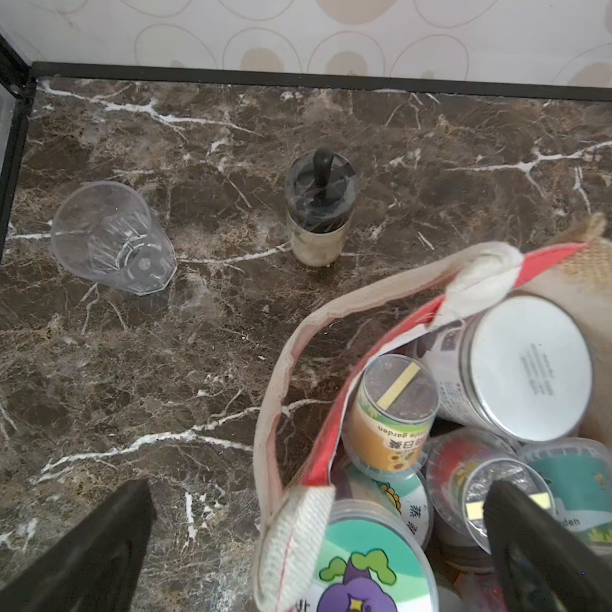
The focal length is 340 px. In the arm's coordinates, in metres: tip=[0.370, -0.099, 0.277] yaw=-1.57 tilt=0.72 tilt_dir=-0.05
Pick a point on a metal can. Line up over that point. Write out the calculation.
Metal can: pixel (507, 362)
Where the gripper would land: (314, 473)
Offset right in the image ≈ 0.116 m
Offset up in the image ≈ 0.045 m
Image right, in the arm's axes = (cos(yaw), sin(yaw)) = (cos(-1.57), sin(-1.57)) = (0.001, -1.000)
Image up, in the arm's axes = (-sin(yaw), cos(yaw)) = (1.000, 0.001)
Move = offset right × image right + offset up × image up = 0.116 × (0.001, -1.000) + 0.045 × (1.000, 0.001) = (0.045, -0.116) m
New position = tip + move = (0.370, -0.099) + (0.045, -0.116) = (0.415, -0.215) m
Distance to move = √(0.045² + (-0.116)²) = 0.124 m
Already lined up (within 0.02 m)? 0.124 ≥ 0.02, so no
